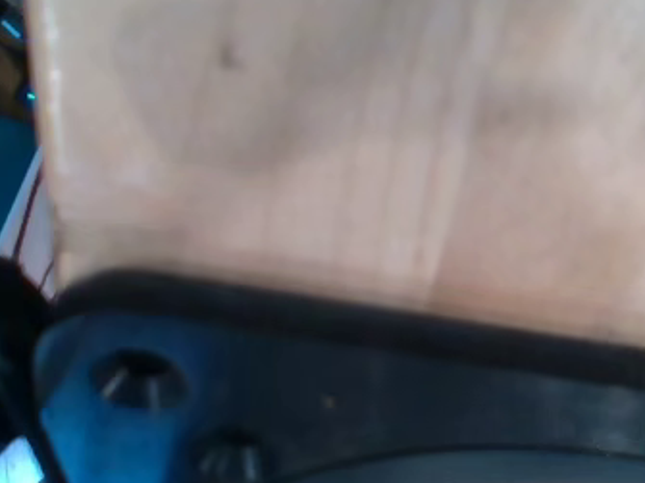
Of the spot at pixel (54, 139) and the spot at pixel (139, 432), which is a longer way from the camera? spot at pixel (139, 432)
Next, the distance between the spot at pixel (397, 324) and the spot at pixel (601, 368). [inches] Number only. 1.0
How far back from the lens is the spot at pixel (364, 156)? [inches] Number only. 4.8
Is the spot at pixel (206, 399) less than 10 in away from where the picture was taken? yes
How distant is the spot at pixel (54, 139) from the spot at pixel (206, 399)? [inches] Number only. 1.5
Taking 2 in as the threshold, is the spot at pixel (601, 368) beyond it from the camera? yes
